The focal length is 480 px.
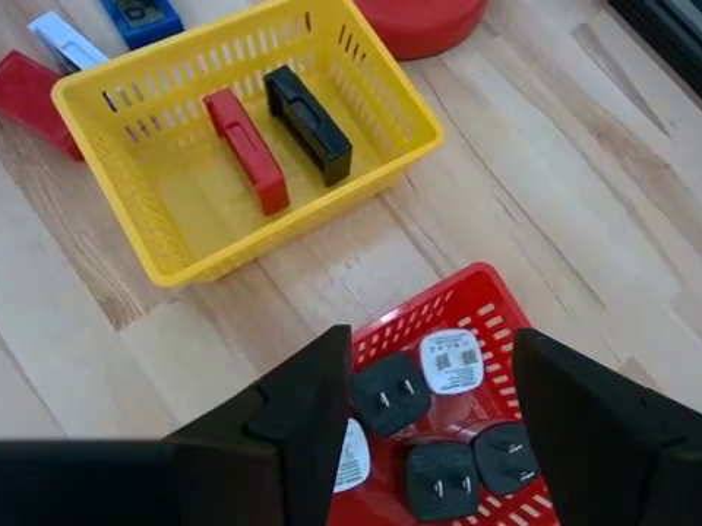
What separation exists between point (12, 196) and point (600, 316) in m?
0.340

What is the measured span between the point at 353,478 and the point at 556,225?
19.4 centimetres

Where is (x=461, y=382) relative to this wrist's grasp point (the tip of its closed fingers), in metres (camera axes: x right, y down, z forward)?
(0.033, 0.037, 0.112)

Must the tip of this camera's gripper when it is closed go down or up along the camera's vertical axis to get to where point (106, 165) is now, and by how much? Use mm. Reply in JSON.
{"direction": "up", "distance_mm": 63}

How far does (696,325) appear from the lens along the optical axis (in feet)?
0.911

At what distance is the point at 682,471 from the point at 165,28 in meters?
0.328

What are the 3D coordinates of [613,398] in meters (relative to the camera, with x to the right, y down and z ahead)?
(0.039, 0.020, 0.068)

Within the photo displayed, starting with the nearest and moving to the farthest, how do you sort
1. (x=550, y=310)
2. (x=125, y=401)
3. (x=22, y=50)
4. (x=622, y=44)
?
(x=125, y=401)
(x=550, y=310)
(x=22, y=50)
(x=622, y=44)

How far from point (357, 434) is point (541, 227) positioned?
17.2 cm

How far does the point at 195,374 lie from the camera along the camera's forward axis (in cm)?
25.0

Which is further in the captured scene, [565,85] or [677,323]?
[565,85]

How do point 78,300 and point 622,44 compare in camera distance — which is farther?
point 622,44

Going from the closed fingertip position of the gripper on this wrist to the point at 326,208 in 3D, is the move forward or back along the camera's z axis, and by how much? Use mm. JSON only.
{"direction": "forward", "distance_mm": 124}

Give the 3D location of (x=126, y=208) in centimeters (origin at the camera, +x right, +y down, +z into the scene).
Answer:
(-9.7, -2.4, 21.4)

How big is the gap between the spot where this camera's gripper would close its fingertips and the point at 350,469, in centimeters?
12.1

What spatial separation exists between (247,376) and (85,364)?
0.262ft

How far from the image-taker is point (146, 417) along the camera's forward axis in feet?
0.796

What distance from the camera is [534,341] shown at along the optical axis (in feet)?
0.306

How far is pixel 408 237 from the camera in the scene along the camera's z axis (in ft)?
0.918

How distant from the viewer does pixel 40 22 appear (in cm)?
26.3

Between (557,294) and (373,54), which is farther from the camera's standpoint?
(557,294)

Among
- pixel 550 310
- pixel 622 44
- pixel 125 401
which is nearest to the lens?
pixel 125 401

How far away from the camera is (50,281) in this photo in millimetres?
259

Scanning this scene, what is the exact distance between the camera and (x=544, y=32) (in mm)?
333

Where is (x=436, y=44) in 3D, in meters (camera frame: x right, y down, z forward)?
(0.057, -0.144, 0.309)

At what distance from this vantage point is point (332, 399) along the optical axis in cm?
8.4

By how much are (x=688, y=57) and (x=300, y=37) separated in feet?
0.913
